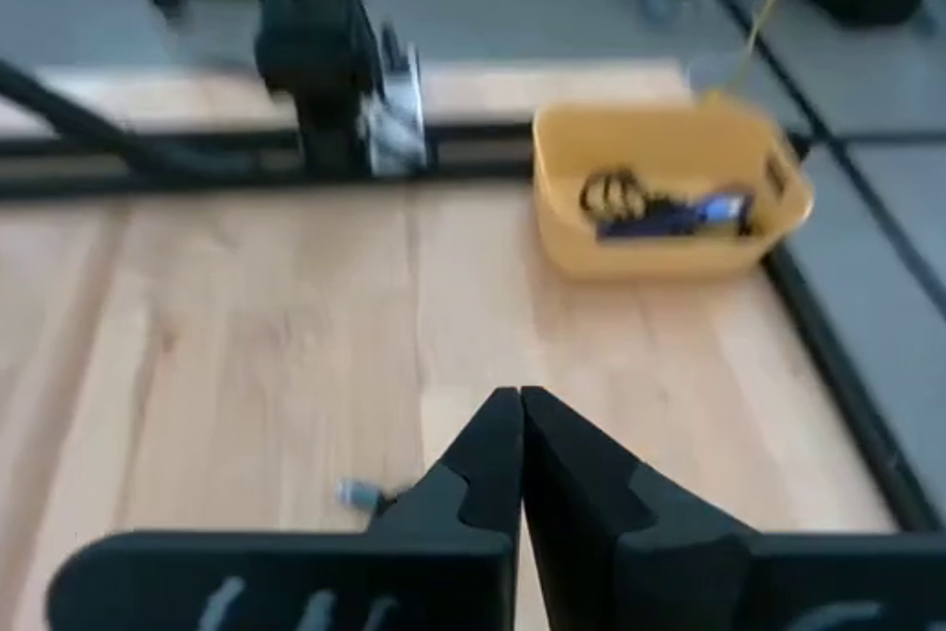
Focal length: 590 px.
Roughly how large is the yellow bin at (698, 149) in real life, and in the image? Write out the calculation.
Actual size ≈ 21.0 cm
Edge pixels: (535, 193), (809, 184)
Size in the image = √((809 - 535)² + (193 - 184)²) = 274 px
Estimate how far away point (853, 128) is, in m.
1.935
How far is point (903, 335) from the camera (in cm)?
144.9
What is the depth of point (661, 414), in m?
0.410
